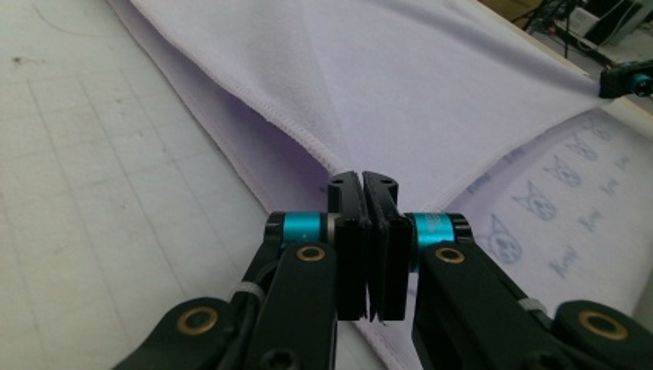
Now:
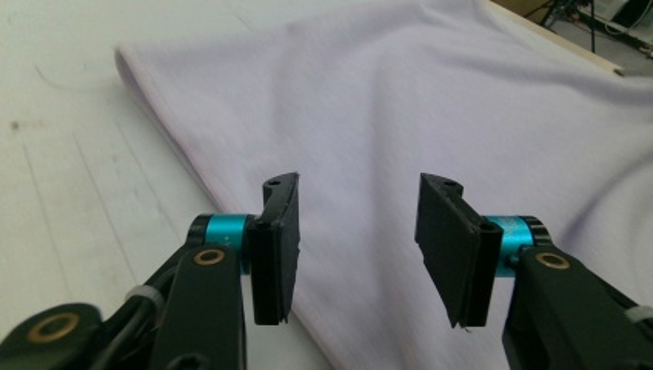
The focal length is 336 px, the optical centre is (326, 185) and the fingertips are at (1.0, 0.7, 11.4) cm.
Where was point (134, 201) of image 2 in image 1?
[139, 140]
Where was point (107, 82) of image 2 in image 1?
[108, 30]
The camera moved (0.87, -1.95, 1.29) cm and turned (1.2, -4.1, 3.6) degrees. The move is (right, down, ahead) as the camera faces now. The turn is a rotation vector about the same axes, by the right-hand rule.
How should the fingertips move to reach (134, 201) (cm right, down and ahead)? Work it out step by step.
In image 1: (139, 140)
Lens distortion: small
Without the rotation = (139, 140) rotated by (-1.2, 4.1, -3.6) degrees = (168, 159)
Shift in y = 159 - 201 = -42 px
Pixels from centre = 159 - 185 = -26 px
Depth = (focal length * move down - pixels from centre * move ahead) / shift = (336 * (-1.95) - (-26) * 1.29) / (-42) = (-655.2 - (-33.54)) / (-42) = -621.66 / (-42) = 14.8 cm
Right of the camera = (x - centre x) * depth / focal length = (134 - 326) * 14.8 / 336 = -8.5 cm
Down from the camera = (y - centre y) * depth / focal length = (201 - 185) * 14.8 / 336 = 0.7 cm
From the fingertips = (right, down, depth) - fingertips = (-8.5, 0.7, 14.8) - (1.0, 0.7, 11.4) = (-9.5, 0.0, 3.4) cm
Would the fingertips close on that exact spot? no
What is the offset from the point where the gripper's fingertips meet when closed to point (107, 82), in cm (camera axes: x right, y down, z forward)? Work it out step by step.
In image 1: (108, 30)
Lens distortion: small
Without the rotation = (108, 30) rotated by (-1.2, 4.1, -3.6) degrees = (134, 57)
Shift in x = 134 - 107 = 27 px
Pixels from centre = 134 - 326 = -192 px
Depth = (focal length * move right - pixels from centre * move ahead) / shift = (336 * 0.87 - (-192) * 1.29) / 27 = (292.32 - (-247.68)) / 27 = 540 / 27 = 20.0 cm
Right of the camera ≈ -13.3 cm
Down from the camera ≈ -6.2 cm
From the fingertips = (right, down, depth) - fingertips = (-13.3, -6.2, 20.0) - (1.0, 0.7, 11.4) = (-14.3, -6.9, 8.6) cm
Would the fingertips close on that exact spot? no
